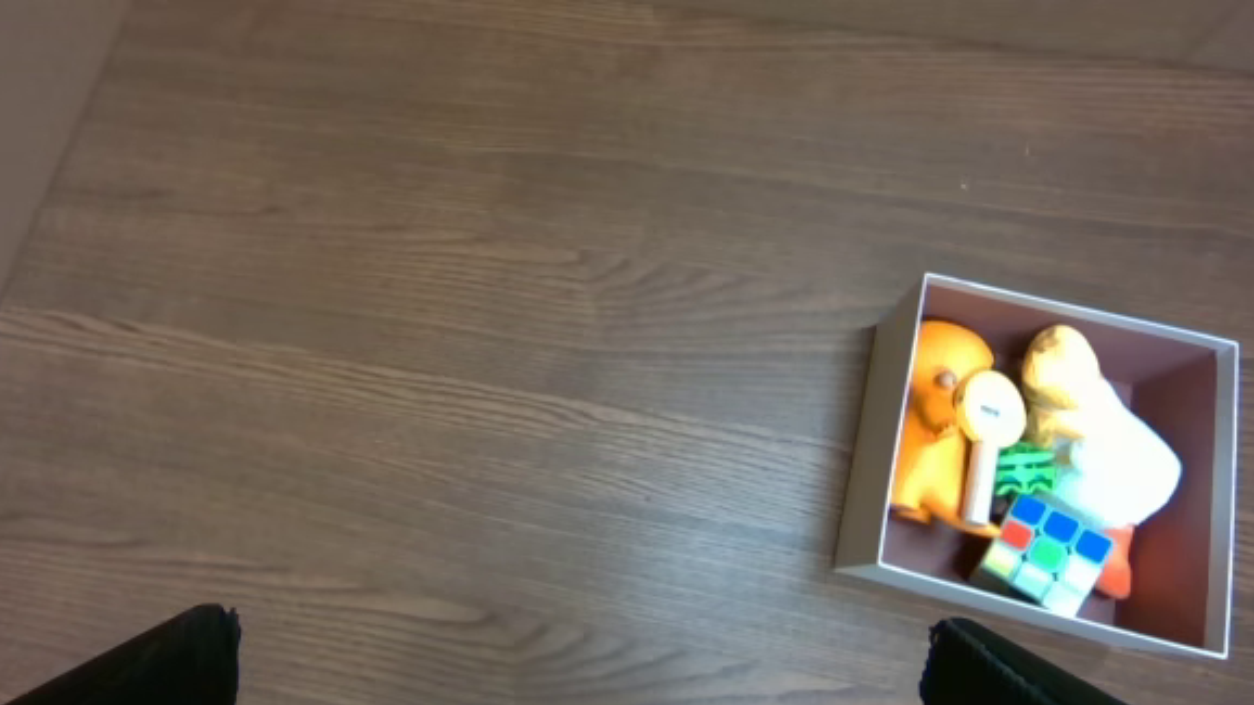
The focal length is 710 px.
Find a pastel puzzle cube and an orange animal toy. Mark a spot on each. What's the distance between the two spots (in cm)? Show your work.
Pastel puzzle cube: at (1048, 554), depth: about 42.7 cm
Orange animal toy: at (953, 350), depth: about 46.7 cm
Offset across the image: about 13.3 cm
Depth offset = 46.7 - 42.7 = 4.0 cm
Distance = sqrt(offset across the image^2 + depth offset^2) = sqrt(13.3^2 + 4.0^2) = 13.9 cm
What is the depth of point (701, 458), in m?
0.52
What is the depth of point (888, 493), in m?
0.41
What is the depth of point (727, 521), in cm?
50.3
